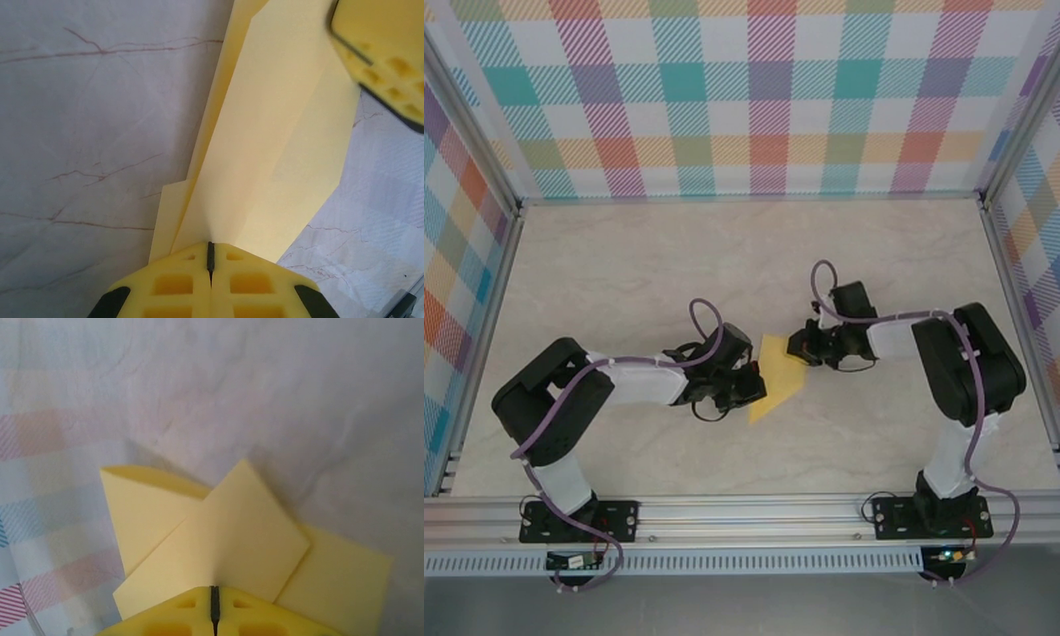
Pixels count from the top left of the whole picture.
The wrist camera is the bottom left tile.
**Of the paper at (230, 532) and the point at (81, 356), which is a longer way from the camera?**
the point at (81, 356)

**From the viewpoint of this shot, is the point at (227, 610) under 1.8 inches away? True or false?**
false

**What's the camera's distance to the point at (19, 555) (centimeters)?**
about 48.3 centimeters

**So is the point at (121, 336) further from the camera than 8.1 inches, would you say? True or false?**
false

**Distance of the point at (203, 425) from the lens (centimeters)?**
about 8.2 centimeters

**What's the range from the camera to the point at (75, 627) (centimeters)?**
about 28.6 centimeters

